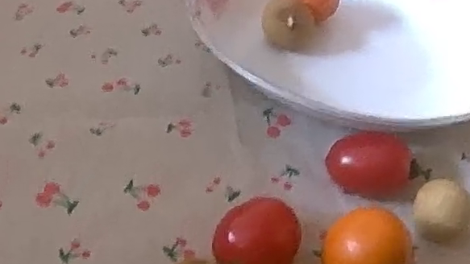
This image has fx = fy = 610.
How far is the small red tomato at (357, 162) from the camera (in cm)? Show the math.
Actual span ≈ 3.7 cm
Endpoints: (326, 160), (411, 168)
Apparent span = √((411 - 326)² + (168 - 160)²) = 85 px
Distance from the camera = focal length · actual span / apparent span = 610 · 3.7 / 85 = 26.6 cm
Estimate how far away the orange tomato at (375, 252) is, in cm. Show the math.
Actual span ≈ 3.4 cm
Endpoints: (321, 261), (412, 246)
Apparent span = √((412 - 321)² + (261 - 246)²) = 92 px
Distance from the camera = focal length · actual span / apparent span = 610 · 3.4 / 92 = 22.5 cm
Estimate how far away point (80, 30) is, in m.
0.331
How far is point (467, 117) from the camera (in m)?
0.257
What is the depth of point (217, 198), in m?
0.255
